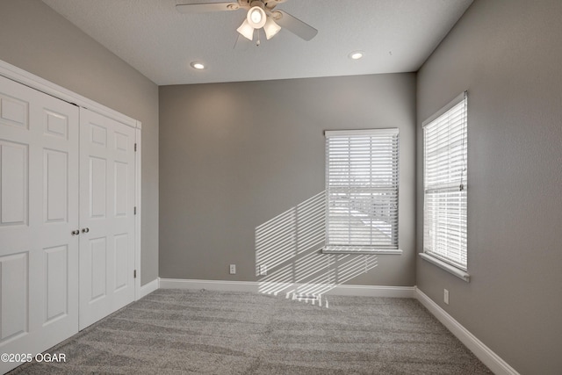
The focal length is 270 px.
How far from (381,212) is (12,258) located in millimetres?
3506

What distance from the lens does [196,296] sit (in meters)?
3.41

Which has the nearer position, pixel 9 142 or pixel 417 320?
pixel 9 142

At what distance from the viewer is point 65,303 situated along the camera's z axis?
93.7 inches

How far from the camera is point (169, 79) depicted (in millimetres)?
3584

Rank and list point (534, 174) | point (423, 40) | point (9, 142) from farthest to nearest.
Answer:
point (423, 40) > point (9, 142) > point (534, 174)

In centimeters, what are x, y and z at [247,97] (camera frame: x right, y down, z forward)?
(-45, -120, 364)

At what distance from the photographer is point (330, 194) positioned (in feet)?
11.5

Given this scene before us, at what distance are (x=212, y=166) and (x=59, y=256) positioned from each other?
1885mm

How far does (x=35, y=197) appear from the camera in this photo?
2125mm

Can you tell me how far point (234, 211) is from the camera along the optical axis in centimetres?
365

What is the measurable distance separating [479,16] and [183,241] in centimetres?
388

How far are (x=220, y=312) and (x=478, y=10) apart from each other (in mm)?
3588

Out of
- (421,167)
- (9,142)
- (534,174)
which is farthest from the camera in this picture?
(421,167)

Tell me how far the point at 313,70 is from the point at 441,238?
2.36m

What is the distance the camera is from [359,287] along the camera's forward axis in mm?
3428

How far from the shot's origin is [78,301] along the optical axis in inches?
98.7

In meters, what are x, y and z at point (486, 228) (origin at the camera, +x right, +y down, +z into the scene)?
(1.51, 0.30, 2.00)

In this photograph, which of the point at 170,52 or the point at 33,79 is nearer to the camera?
the point at 33,79

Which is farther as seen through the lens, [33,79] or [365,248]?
[365,248]

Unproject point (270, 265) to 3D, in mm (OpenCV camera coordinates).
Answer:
(-132, 1021, 3562)

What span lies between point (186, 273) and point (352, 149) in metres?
2.76

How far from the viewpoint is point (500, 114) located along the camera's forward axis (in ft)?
6.09
